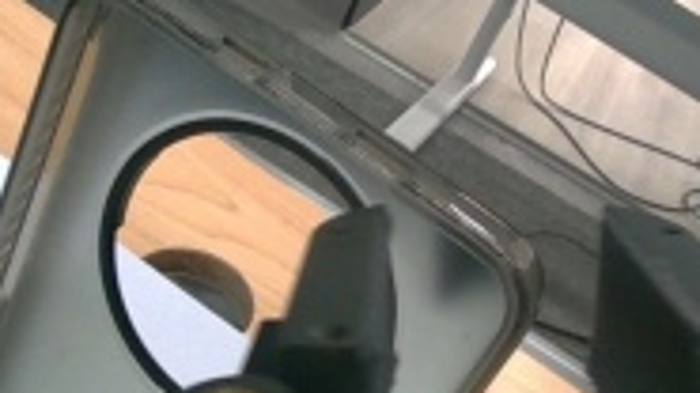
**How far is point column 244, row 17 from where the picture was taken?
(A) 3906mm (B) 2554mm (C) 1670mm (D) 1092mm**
C

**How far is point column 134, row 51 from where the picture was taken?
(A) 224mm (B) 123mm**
B

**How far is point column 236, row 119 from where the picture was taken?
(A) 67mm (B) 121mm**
B

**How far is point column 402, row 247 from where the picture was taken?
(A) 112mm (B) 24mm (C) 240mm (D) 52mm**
A

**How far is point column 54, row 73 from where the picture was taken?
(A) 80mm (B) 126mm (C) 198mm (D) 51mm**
B

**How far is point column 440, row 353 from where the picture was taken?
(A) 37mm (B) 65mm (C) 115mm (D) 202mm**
C

